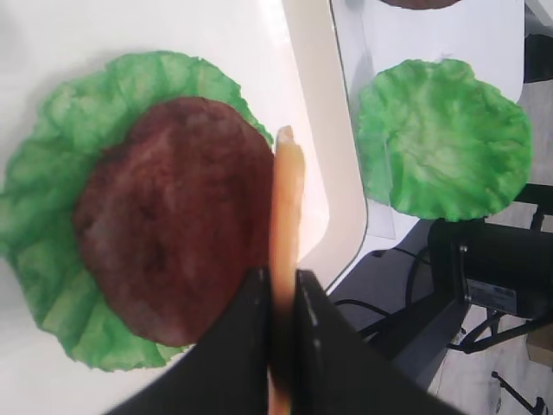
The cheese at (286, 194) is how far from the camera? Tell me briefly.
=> 9.2 centimeters from the camera.
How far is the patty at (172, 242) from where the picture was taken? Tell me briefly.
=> Depth: 14.6 centimeters.
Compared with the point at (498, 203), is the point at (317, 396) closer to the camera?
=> yes
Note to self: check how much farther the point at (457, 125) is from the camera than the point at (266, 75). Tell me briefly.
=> Roughly 4.3 centimeters farther from the camera.
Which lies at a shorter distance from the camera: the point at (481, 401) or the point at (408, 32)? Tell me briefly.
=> I'd say the point at (408, 32).
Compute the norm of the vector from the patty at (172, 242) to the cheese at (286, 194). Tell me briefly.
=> It's about 6.8 centimeters.
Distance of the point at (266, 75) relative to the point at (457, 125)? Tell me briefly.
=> Approximately 12.9 centimeters.
